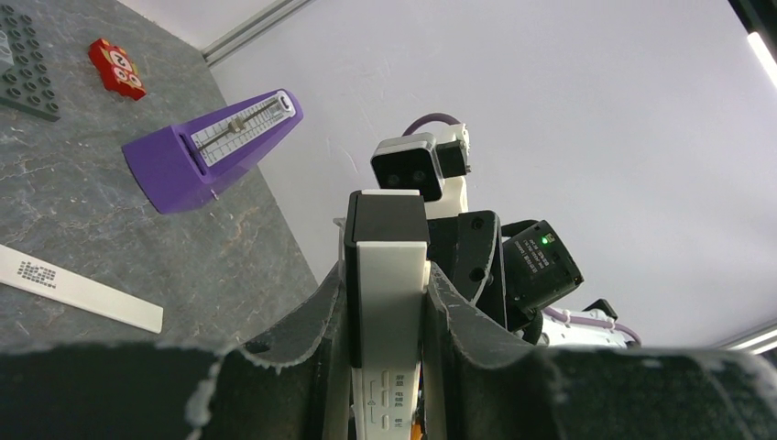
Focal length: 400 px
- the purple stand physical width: 90mm
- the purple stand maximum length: 208mm
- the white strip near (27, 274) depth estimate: 297mm
